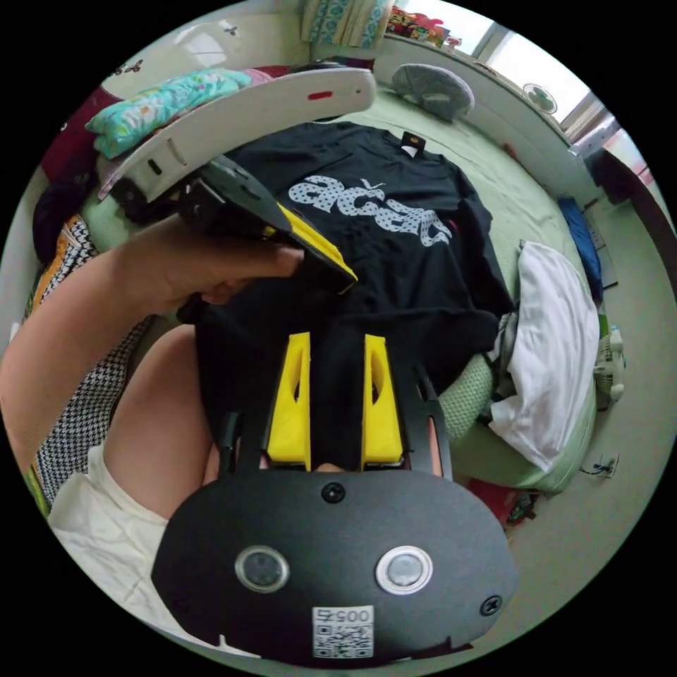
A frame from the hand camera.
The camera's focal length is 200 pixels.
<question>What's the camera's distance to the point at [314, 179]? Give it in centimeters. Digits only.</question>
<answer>28.3</answer>
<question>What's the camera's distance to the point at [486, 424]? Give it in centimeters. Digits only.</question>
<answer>22.0</answer>
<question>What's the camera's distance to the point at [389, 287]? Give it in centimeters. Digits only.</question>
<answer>25.3</answer>
